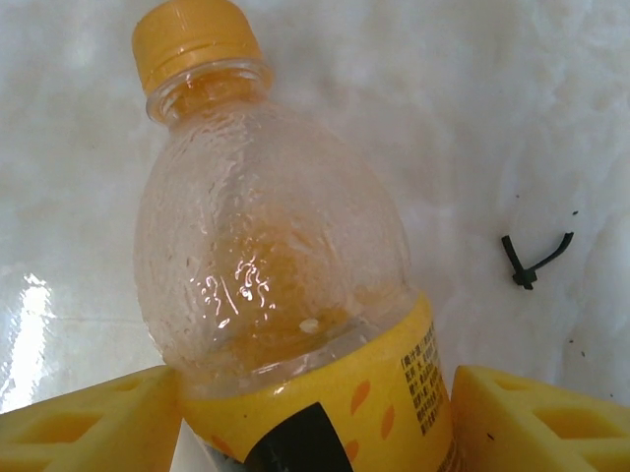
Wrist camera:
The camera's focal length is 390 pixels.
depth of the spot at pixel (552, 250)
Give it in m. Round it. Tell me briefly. Roughly 0.14 meters from the viewpoint.
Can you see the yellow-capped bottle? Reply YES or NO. YES
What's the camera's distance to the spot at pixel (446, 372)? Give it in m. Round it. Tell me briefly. 0.13 meters.
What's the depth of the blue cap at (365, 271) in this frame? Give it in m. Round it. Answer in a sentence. I can't see the blue cap here.
